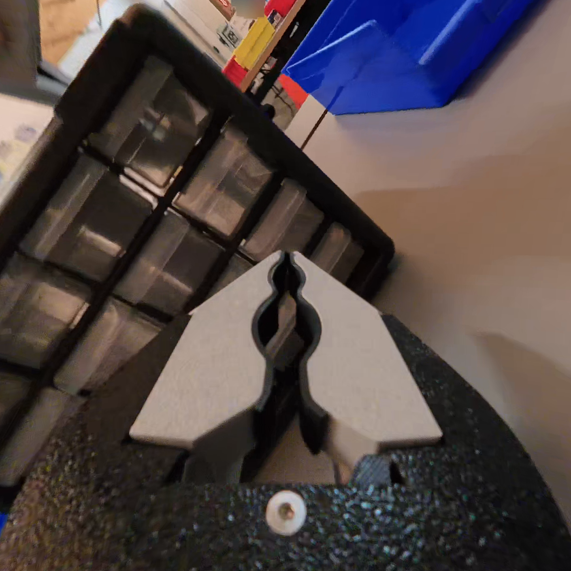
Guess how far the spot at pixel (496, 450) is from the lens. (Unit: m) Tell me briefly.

Depth: 0.062 meters.

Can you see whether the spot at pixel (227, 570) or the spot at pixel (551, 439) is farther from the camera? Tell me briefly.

My answer is the spot at pixel (551, 439).

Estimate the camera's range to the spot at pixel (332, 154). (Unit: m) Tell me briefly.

0.454 meters.

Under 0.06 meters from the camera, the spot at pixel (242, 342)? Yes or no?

No.

